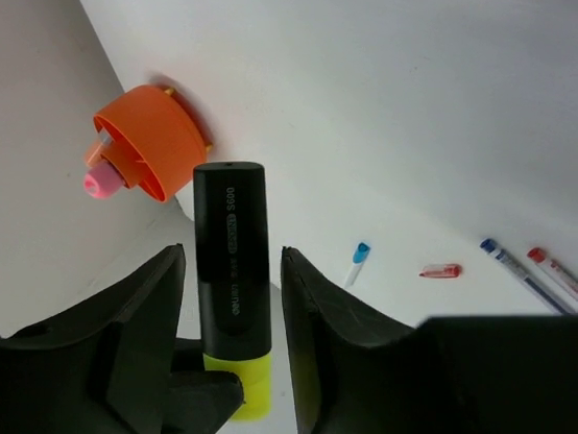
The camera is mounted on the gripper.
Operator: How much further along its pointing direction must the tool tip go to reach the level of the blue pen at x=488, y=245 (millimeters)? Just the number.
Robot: 89
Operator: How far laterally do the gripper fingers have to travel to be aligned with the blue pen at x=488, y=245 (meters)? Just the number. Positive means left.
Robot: -0.187
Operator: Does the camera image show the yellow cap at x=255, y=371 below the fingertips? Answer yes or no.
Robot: Yes
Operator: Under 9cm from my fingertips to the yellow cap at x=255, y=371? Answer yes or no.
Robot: Yes
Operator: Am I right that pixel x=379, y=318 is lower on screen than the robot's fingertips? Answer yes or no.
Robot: Yes
